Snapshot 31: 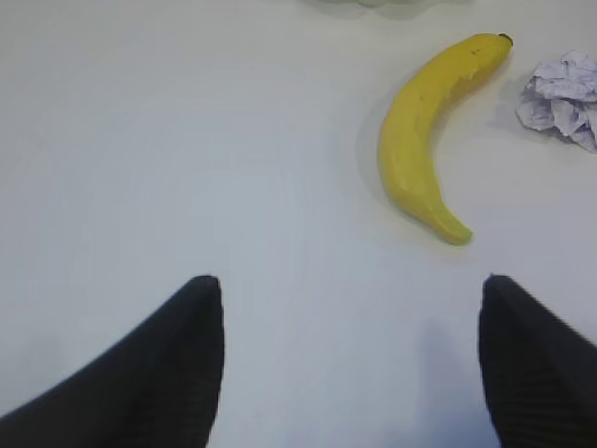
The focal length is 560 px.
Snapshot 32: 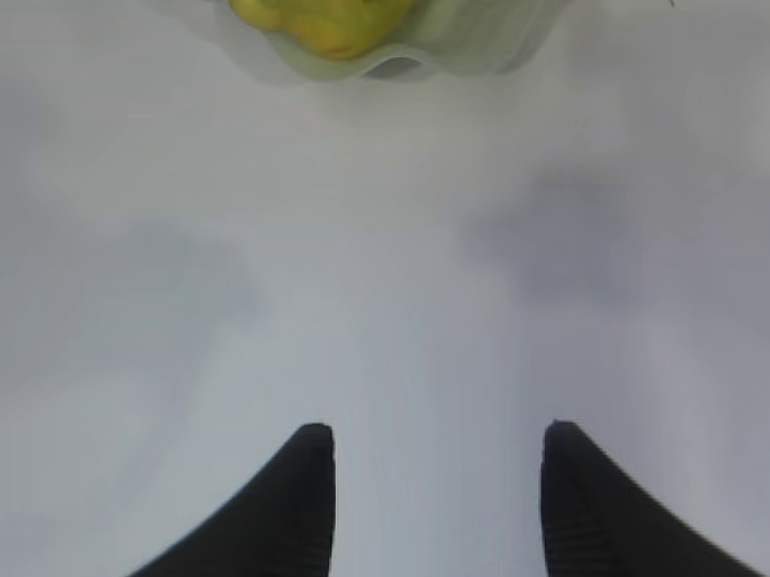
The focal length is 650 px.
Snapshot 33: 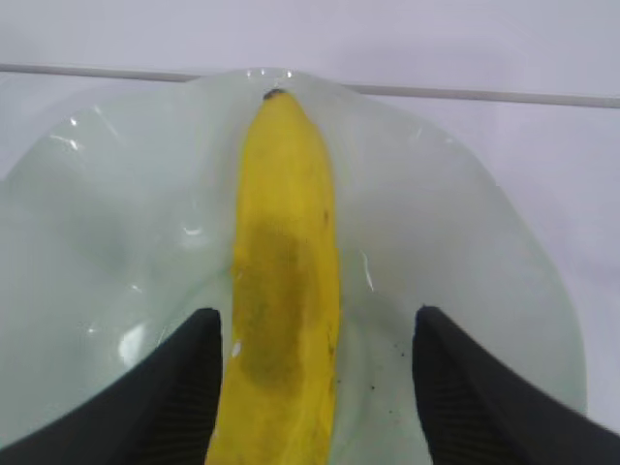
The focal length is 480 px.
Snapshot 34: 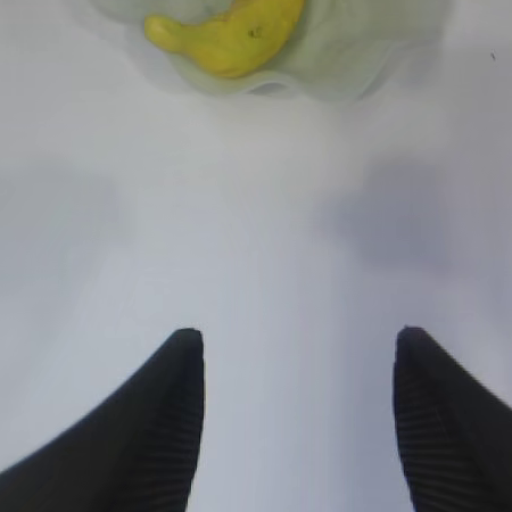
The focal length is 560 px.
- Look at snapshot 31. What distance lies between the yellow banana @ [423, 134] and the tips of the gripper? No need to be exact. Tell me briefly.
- 277 mm away.
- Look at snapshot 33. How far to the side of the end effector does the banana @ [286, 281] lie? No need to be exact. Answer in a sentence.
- My estimate is 11 mm left.
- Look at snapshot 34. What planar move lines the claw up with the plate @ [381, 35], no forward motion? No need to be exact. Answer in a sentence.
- Shift it 55 mm right and 54 mm up.
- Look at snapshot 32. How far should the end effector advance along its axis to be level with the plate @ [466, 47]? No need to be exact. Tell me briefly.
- 262 mm in the pointing direction.
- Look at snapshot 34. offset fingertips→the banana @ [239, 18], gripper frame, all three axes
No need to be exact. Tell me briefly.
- Should be 31 mm left, 66 mm up and 220 mm forward.
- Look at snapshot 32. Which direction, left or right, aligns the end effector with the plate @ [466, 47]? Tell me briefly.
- Right, judging by the image.
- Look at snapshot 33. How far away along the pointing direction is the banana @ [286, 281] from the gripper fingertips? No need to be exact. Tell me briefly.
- About 39 mm, forward only.
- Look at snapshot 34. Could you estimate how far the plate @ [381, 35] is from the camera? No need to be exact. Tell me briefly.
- Maybe 365 mm.
